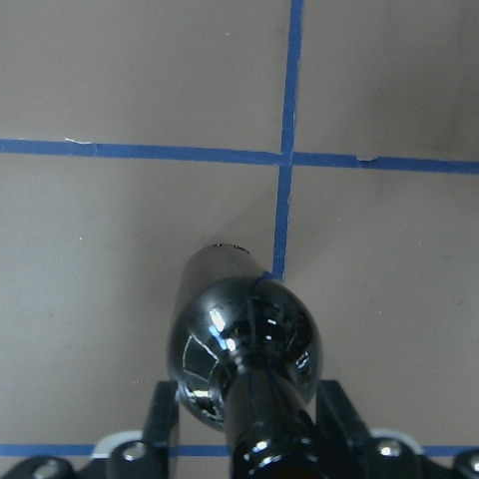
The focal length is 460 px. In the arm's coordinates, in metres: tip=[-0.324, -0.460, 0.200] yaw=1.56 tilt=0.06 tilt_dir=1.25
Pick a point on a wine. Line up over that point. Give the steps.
Wine: pixel (244, 339)
Spot straight below the gripper: (211, 282)
Gap right in the image: about 0.003 m
Gap up in the image: about 0.013 m (measured in the arm's xy plane; from this camera angle, the point appears below the landing spot)
Image right, in the arm's axes = (cos(yaw), sin(yaw)) = (cos(1.56), sin(1.56)) = (0.011, 1.000)
Image up, in the arm's axes = (-sin(yaw), cos(yaw)) = (-1.000, 0.011)
Move = gap right * image right + gap up * image up = 0.003 * (0.011, 1.000) + 0.013 * (-1.000, 0.011) = (-0.013, 0.003) m
Target = tip + move = (-0.324, -0.460) + (-0.013, 0.003) = (-0.337, -0.457) m
Distance to move = sqrt((-0.013)^2 + 0.003^2) = 0.013 m
Already lined up (within 0.02 m)? 0.013 < 0.02, so yes
